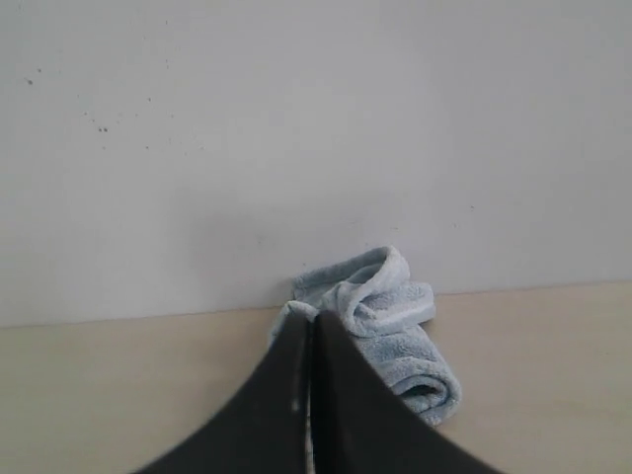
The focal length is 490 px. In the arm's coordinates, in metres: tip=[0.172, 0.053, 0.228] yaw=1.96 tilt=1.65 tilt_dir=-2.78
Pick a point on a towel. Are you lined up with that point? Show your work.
Towel: at (369, 290)
Going straight down, the gripper lands: below the picture
Offset right in the picture ≈ 0.031 m
Offset up in the picture ≈ 0.392 m
Picture right, in the arm's axes = (cos(yaw), sin(yaw)) = (cos(1.96), sin(1.96)) = (-0.379, 0.925)
Picture up, in the arm's axes = (-sin(yaw), cos(yaw)) = (-0.925, -0.379)
Move = offset right × picture right + offset up × picture up = 0.031 × (-0.379, 0.925) + 0.392 × (-0.925, -0.379) = (-0.374, -0.120) m
Goal = tip + move = (0.172, 0.053) + (-0.374, -0.120) = (-0.202, -0.067) m
Distance to move = √((-0.374)² + (-0.120)²) = 0.393 m
Lined up (within 0.02 m)? 0.393 ≥ 0.02, so no
